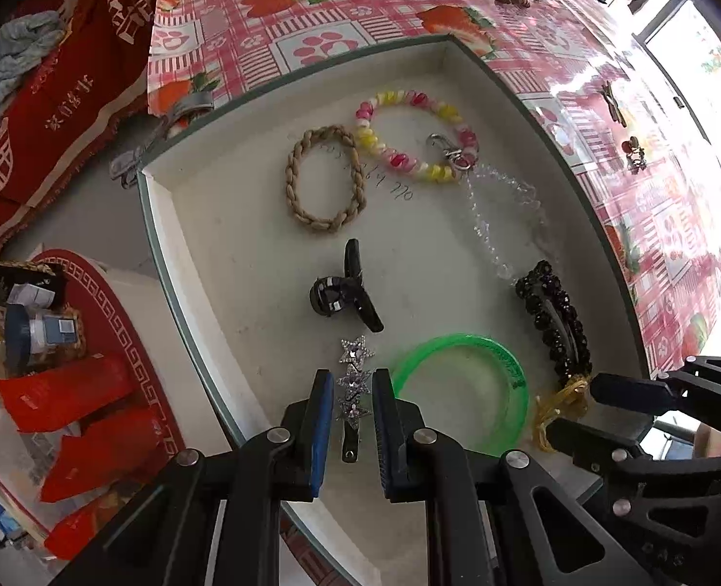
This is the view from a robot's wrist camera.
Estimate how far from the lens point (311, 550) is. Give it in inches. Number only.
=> 4.8
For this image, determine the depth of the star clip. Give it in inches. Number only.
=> 5.4
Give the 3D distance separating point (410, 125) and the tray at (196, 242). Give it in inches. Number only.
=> 5.5
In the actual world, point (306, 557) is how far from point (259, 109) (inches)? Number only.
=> 10.0
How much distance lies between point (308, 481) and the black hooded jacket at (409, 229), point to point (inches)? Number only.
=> Not in view
